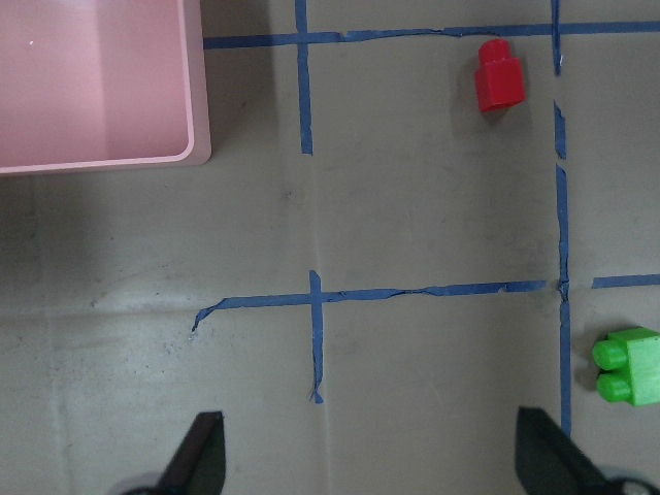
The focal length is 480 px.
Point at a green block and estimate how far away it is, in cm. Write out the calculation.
Position in the image: (626, 366)
Opposite edges: (625, 329), (625, 401)
Span in pixels = 401 − 329 = 72 px
Physical span ≈ 6.7 cm
Distance from the camera = focal length × physical span ÷ span in pixels = 480 × 6.7 ÷ 72 = 44.7 cm
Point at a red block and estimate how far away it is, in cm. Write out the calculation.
Position in the image: (498, 76)
Opposite edges: (493, 40), (504, 108)
Span in pixels = √((504 − 493)² + (108 − 40)²) = 69 px
Physical span ≈ 6.1 cm
Distance from the camera = focal length × physical span ÷ span in pixels = 480 × 6.1 ÷ 69 = 42.4 cm
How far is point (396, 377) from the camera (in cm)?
45.9
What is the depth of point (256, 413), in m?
0.46
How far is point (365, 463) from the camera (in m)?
0.46
